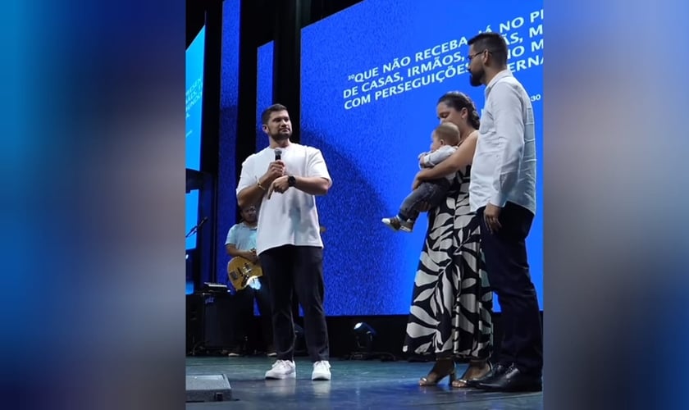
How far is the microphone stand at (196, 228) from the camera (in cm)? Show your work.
Opposite edges: (186, 238), (208, 217)
Physical span ≈ 32.2 cm
Apparent span = √((208 − 186)² + (238 − 217)²) = 30 px
Focal length ≈ 750 px
Depth = focal length × physical span ÷ apparent span = 750 × 32.2 ÷ 30 = 805.0 cm
